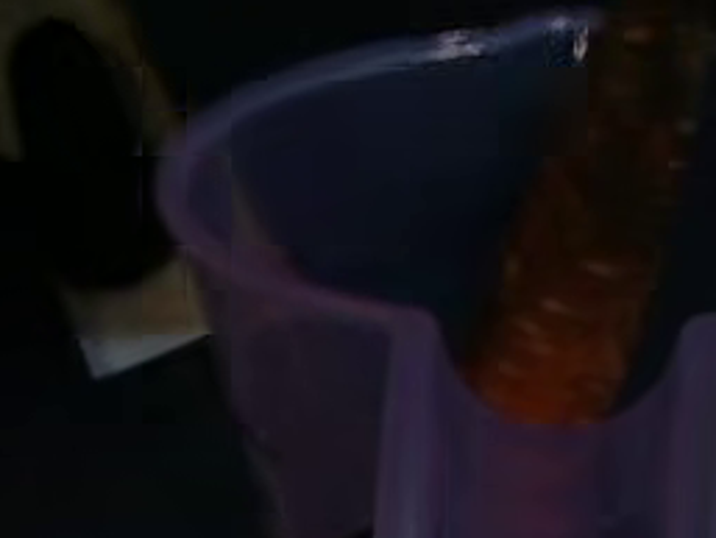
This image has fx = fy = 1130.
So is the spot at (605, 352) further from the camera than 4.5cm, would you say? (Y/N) Y
